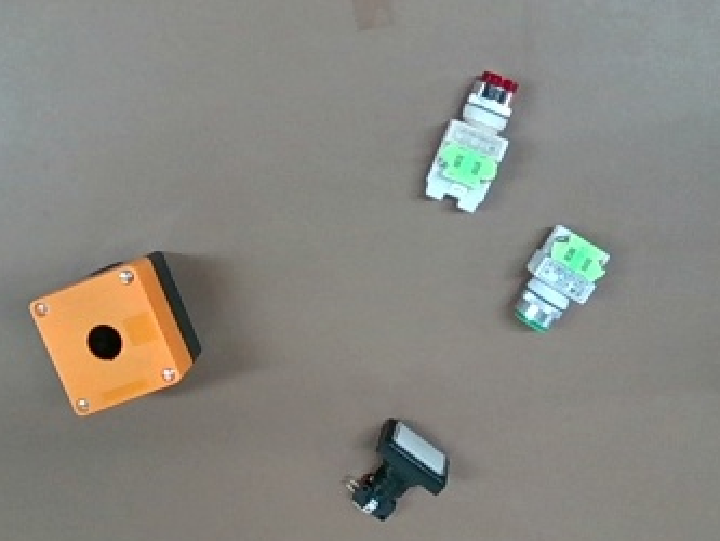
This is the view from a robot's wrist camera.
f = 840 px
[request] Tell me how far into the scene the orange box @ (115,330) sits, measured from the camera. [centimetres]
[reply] 50.3
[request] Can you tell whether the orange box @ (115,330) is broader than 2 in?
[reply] yep
